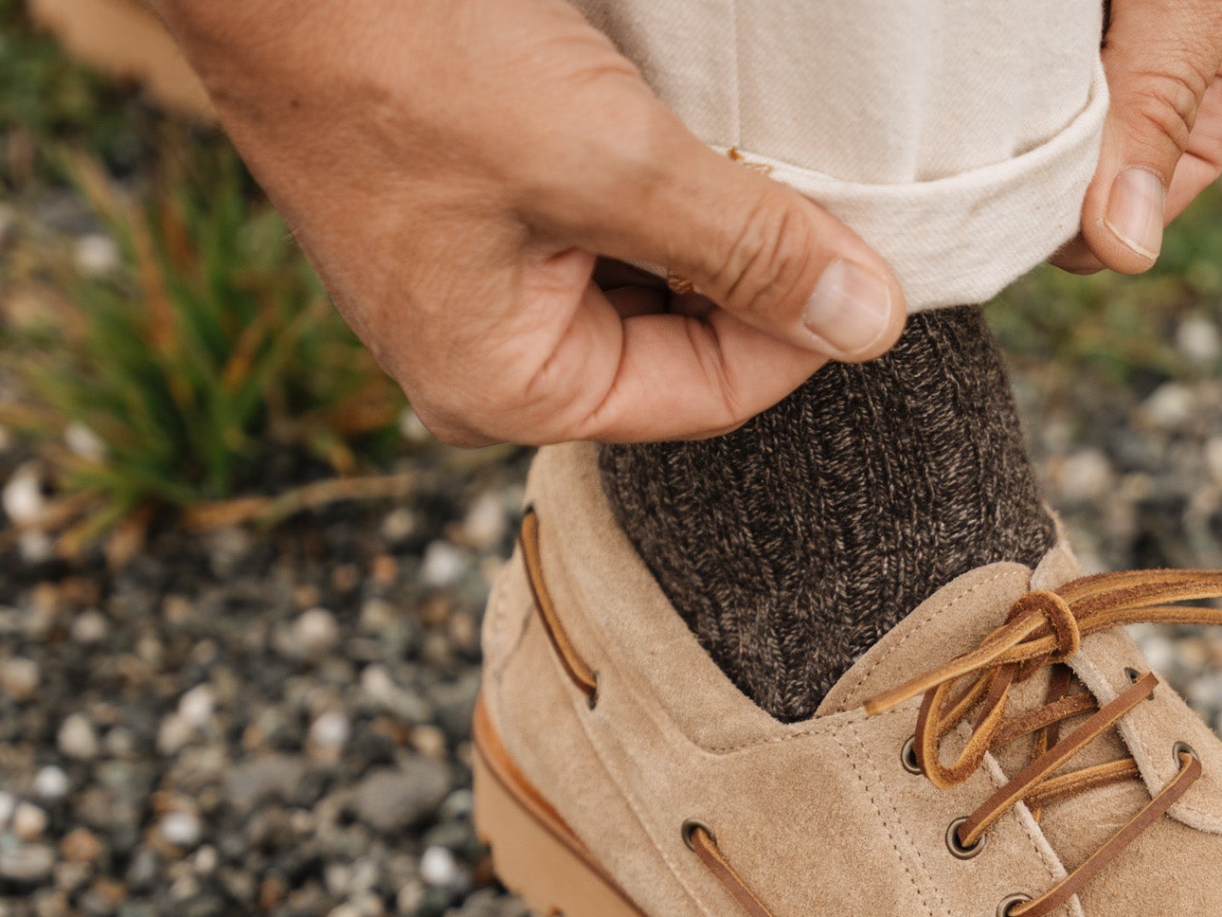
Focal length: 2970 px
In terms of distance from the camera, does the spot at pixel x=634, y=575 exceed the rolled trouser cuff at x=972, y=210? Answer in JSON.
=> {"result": true}
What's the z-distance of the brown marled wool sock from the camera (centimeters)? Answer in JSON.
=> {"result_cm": 64.3}
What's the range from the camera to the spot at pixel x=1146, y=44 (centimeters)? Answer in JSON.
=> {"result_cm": 65.3}
